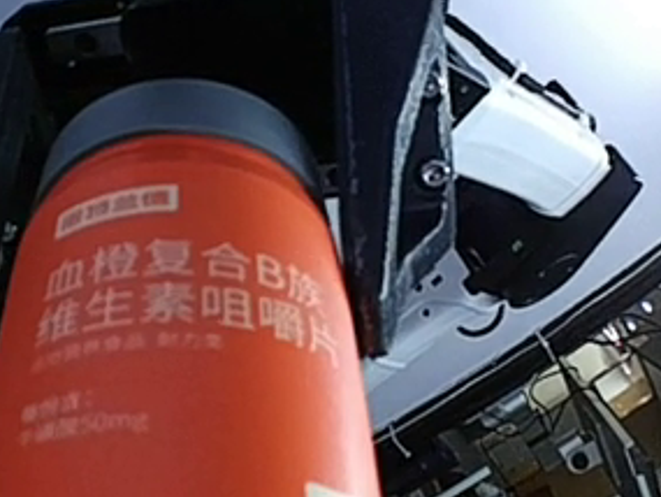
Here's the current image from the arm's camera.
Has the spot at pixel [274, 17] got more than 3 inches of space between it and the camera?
Yes
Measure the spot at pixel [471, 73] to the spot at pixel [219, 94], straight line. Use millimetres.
Approx. 221 millimetres
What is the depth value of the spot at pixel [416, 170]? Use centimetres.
Approx. 17.7 centimetres
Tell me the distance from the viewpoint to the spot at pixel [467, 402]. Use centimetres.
Approx. 92.8 centimetres
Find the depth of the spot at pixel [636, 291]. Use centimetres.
Approx. 90.4 centimetres
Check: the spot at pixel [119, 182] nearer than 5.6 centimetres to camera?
No
